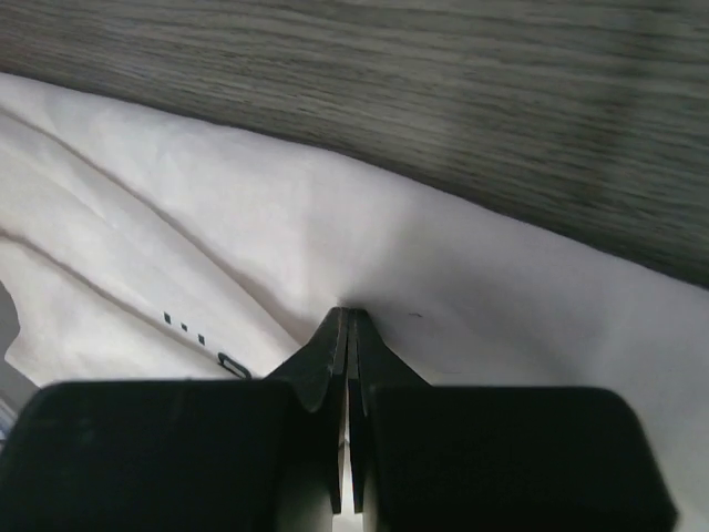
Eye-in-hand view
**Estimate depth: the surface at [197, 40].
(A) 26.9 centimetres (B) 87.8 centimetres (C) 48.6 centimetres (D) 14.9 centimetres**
D

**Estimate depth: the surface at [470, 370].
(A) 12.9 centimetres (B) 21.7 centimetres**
A

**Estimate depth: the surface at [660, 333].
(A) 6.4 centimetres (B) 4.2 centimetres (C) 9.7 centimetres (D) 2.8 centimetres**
C

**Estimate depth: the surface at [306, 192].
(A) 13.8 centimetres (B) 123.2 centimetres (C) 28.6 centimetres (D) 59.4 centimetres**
A

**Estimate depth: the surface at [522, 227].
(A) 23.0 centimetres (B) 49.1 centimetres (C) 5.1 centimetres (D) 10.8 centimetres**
D

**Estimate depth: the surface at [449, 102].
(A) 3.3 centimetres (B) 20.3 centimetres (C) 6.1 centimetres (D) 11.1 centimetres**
D

